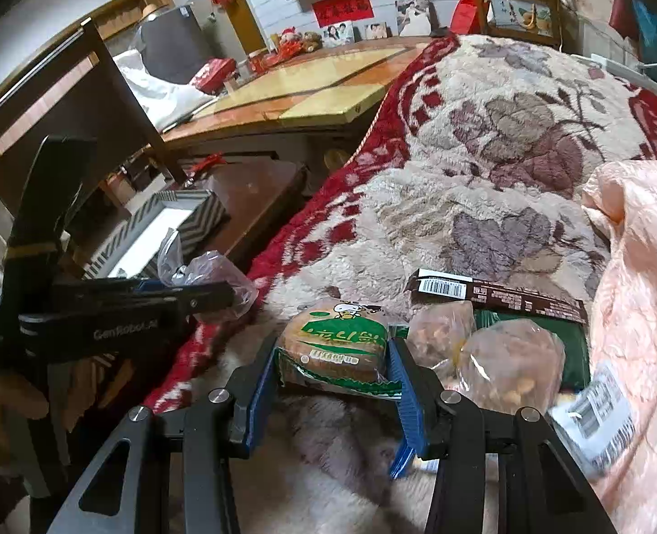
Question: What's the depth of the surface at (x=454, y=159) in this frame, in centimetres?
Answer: approx. 29.3cm

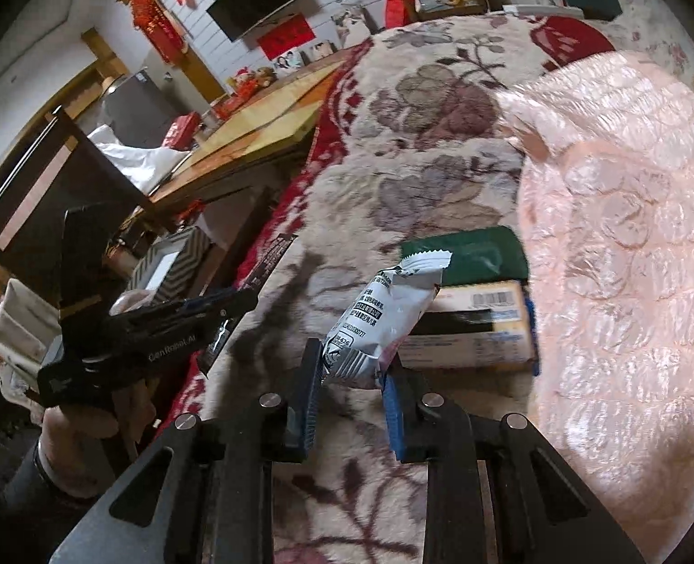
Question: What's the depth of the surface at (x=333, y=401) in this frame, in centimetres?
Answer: approx. 17.3cm

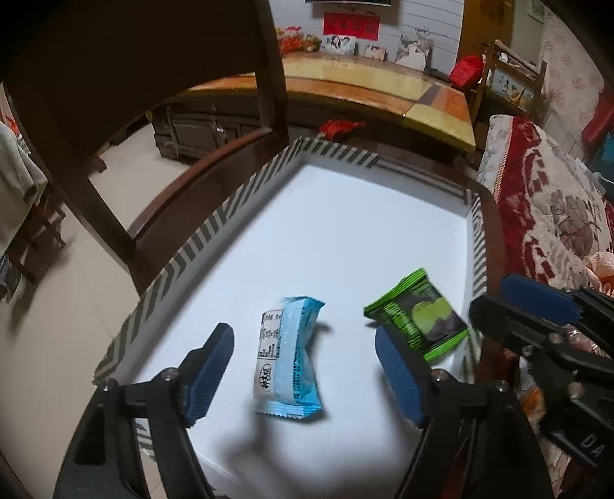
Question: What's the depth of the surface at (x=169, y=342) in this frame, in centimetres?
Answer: approx. 15.6cm

